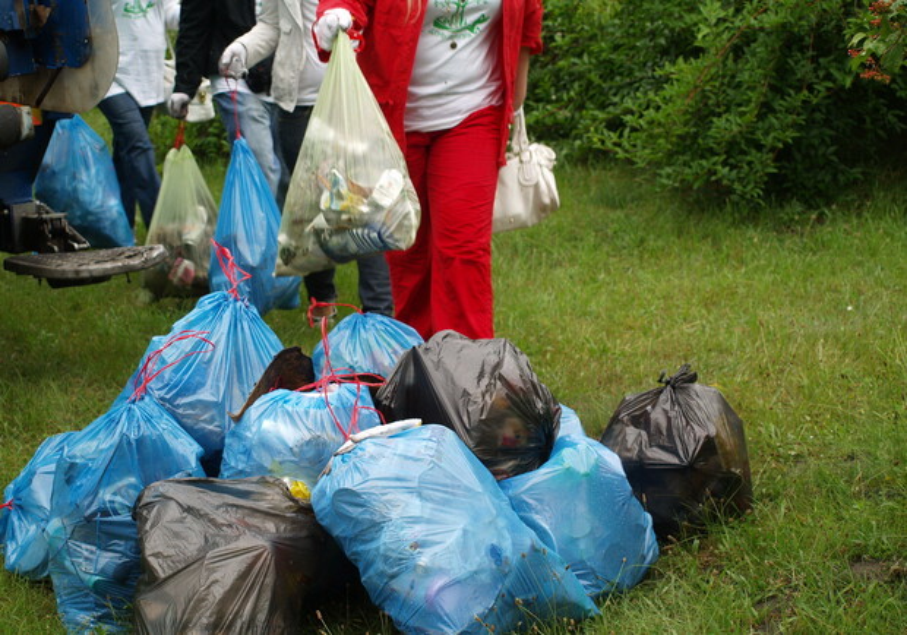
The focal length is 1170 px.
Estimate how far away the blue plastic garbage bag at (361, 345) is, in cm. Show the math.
Opposite edges: (317, 345), (422, 343)
Real span ≈ 31.2 cm
Apparent span = √((422 - 317)² + (345 - 343)²) = 105 px
Distance = focal length · real span / apparent span = 1170 · 31.2 / 105 = 347.7 cm
